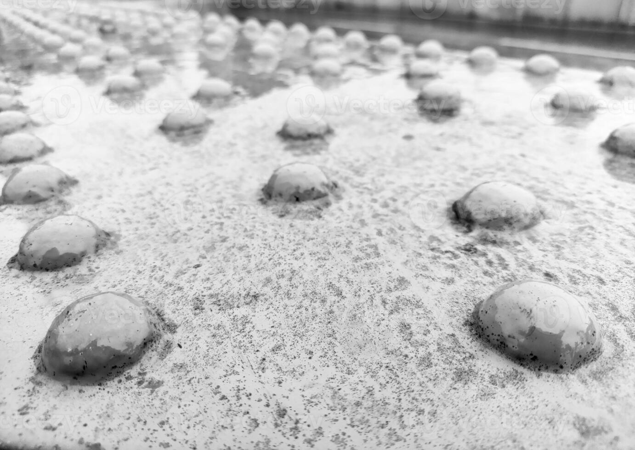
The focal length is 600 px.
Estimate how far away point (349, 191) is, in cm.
16.8
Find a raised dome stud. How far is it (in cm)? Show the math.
Position in the image: (540, 325)
Edges: (478, 306), (601, 345)
Size in the image = √((601 − 478)² + (345 − 306)²) = 129 px
Actual size ≈ 2.5 cm
Distance from the camera = focal length × actual size ÷ size in the image = 600 × 2.5 ÷ 129 = 11.6 cm
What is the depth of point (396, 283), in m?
0.136
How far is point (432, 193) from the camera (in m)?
0.166
